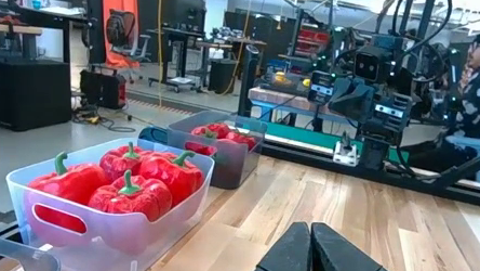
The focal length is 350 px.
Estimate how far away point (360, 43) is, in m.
0.610
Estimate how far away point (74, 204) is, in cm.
29.4
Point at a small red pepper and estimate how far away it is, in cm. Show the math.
Location: (165, 166)
Opposite edges: (155, 153), (195, 190)
Apparent span = √((195 - 155)² + (190 - 153)²) = 54 px
True span ≈ 6.8 cm
Distance = focal length · true span / apparent span = 350 · 6.8 / 54 = 44.1 cm
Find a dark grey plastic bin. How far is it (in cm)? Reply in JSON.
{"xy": [236, 159], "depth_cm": 56.2}
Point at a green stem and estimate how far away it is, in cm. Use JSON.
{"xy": [130, 189], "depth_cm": 33.6}
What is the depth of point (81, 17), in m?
3.738
